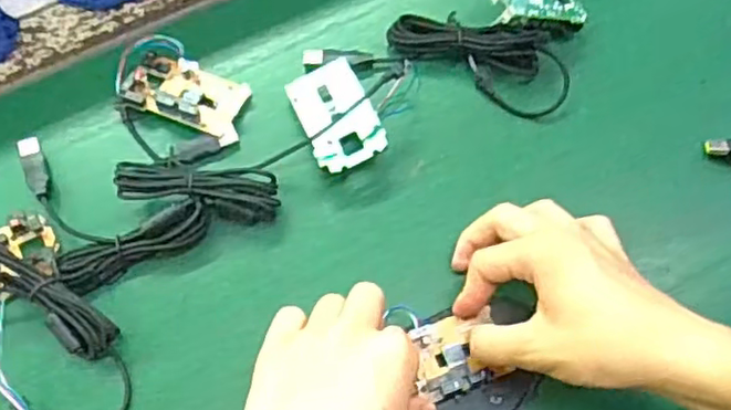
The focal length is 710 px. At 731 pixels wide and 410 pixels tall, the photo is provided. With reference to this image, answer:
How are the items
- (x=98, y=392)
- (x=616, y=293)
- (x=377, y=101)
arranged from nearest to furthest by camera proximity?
(x=616, y=293) < (x=98, y=392) < (x=377, y=101)

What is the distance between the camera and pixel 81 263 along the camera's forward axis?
434mm

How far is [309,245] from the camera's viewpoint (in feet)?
1.52

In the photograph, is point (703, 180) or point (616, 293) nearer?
point (616, 293)

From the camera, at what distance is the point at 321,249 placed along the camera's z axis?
0.46 meters

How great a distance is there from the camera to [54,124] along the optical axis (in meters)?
0.49

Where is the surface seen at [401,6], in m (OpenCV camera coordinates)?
(0.027, -0.141, 0.543)

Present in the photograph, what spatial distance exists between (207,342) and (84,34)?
9.75 inches

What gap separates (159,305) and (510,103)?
0.27 meters

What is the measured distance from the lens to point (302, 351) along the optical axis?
0.34 meters

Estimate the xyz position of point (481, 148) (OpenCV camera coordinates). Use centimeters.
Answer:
(7.9, -3.6, 49.2)

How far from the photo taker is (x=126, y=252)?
442 mm

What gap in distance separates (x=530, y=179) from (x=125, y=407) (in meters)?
0.30

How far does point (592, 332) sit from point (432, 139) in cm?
19.1

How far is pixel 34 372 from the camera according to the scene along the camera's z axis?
418mm

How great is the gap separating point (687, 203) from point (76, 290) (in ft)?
1.29

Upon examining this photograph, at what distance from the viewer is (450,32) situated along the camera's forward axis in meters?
0.51

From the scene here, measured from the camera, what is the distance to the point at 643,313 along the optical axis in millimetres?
342

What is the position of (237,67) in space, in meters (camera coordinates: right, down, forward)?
(-0.090, -0.093, 0.518)

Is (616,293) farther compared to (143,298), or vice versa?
(143,298)

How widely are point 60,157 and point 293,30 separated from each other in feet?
0.61

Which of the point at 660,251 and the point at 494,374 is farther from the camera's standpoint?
the point at 660,251

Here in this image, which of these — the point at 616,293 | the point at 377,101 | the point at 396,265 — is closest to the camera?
the point at 616,293
